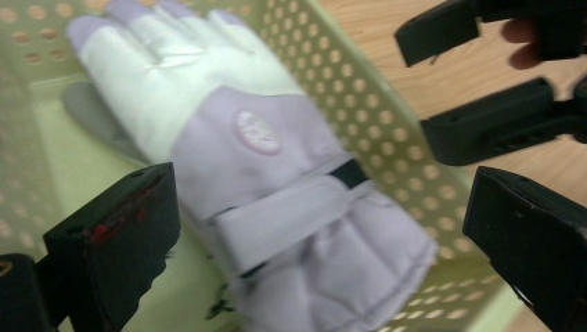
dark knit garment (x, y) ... Not in this picture.
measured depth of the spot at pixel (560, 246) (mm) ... 61
